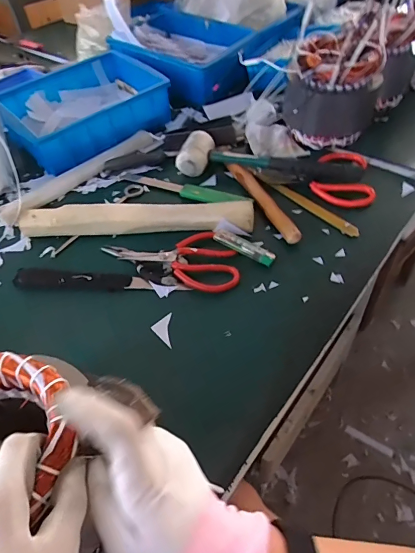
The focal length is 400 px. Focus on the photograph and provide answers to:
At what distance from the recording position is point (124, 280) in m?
0.52

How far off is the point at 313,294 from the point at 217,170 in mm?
286

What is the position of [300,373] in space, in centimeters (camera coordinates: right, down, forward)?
(9.9, 10.4, 42.5)

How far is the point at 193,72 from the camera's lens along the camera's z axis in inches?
29.26

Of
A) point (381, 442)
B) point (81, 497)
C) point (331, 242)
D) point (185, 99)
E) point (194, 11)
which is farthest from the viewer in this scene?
point (381, 442)

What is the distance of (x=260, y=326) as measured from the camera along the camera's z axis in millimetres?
467

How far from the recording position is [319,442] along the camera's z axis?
106.7 cm

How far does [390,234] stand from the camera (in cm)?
53.6

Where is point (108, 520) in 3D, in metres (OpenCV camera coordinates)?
(-0.058, 0.144, 0.235)

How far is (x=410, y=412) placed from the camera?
1103 mm

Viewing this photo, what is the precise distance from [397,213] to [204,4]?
2.108ft

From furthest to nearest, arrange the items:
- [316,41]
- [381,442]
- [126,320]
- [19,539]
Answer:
[381,442]
[316,41]
[126,320]
[19,539]

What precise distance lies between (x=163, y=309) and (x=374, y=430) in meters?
0.86

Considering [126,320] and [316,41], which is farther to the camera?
[316,41]

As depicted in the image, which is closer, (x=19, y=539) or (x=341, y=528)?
(x=19, y=539)

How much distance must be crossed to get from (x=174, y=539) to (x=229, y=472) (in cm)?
15.1

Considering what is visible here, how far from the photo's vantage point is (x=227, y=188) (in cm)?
65.9

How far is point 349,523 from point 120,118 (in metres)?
1.00

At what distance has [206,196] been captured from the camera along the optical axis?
1.989ft

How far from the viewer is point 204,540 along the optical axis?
23.8 cm

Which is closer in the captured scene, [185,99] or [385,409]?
[185,99]

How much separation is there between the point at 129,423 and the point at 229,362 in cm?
23.0

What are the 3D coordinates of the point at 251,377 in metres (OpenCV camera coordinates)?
(0.048, 0.110, 0.434)
